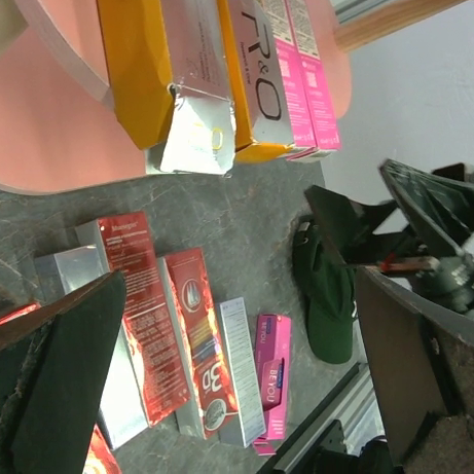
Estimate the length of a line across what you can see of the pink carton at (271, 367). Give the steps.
Real span ≈ 17.6 cm
Endpoints: (266, 454), (275, 315)
Apparent span = √((275 − 266)² + (454 − 315)²) = 139 px
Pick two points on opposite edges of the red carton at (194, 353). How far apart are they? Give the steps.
Real span ≈ 19.3 cm
Endpoints: (175, 253), (211, 435)
Apparent span = √((211 − 175)² + (435 − 253)²) = 186 px
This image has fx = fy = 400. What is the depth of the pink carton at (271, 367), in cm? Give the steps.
Distance = focal length × real span / apparent span = 400 × 17.6 / 139 = 50.6 cm
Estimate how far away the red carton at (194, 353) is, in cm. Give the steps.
Distance = focal length × real span / apparent span = 400 × 19.3 / 186 = 41.5 cm
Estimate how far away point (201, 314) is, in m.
0.432
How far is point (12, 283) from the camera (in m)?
0.327
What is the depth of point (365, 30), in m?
0.441
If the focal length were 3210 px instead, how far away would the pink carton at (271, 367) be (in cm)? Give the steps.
Distance = focal length × real span / apparent span = 3210 × 17.6 / 139 = 406.4 cm
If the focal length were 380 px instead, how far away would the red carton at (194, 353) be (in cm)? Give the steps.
Distance = focal length × real span / apparent span = 380 × 19.3 / 186 = 39.4 cm
